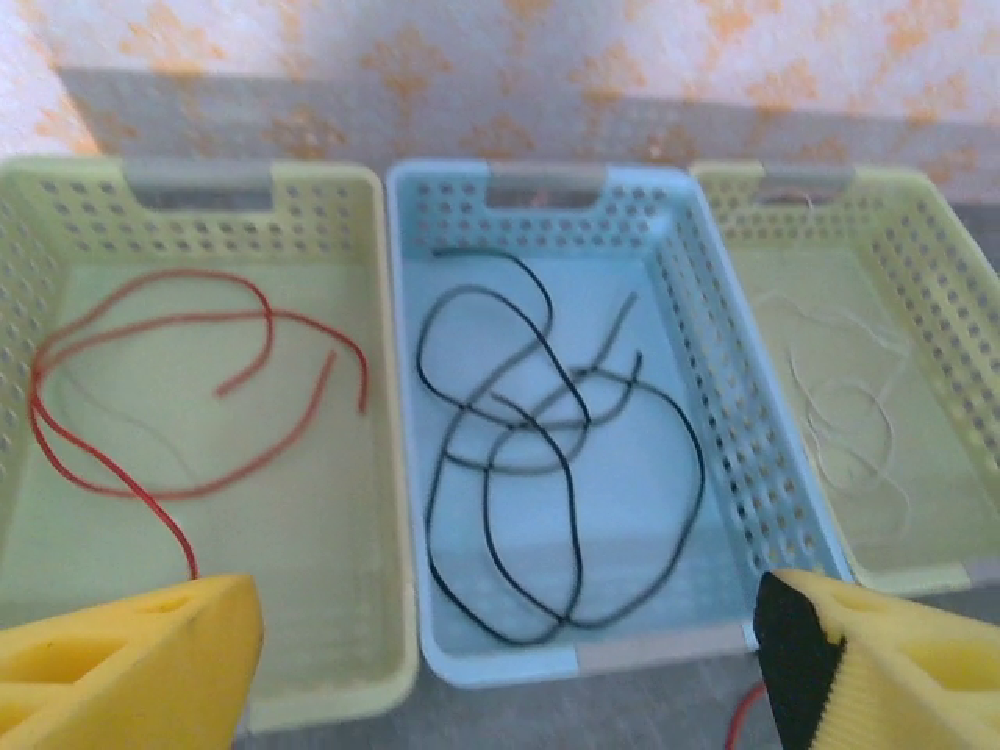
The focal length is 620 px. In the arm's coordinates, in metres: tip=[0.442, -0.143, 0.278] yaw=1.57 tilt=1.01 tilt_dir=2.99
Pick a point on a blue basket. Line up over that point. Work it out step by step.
Blue basket: at (610, 235)
Going straight down, the gripper lands at: (408, 689)
Offset right in the picture ≈ 0.131 m
Offset up in the picture ≈ 0.302 m
Picture right, in the arm's axes = (cos(yaw), sin(yaw)) = (cos(1.57), sin(1.57)) = (0.001, 1.000)
Picture up, in the arm's axes = (-sin(yaw), cos(yaw)) = (-1.000, 0.001)
Move = offset right × picture right + offset up × picture up = 0.131 × (0.001, 1.000) + 0.302 × (-1.000, 0.001) = (-0.302, 0.131) m
Goal = tip + move = (0.442, -0.143) + (-0.302, 0.131) = (0.140, -0.012) m
Distance to move = √((-0.302)² + 0.131²) = 0.329 m
Lined up already (within 0.02 m)? 0.329 ≥ 0.02, so no
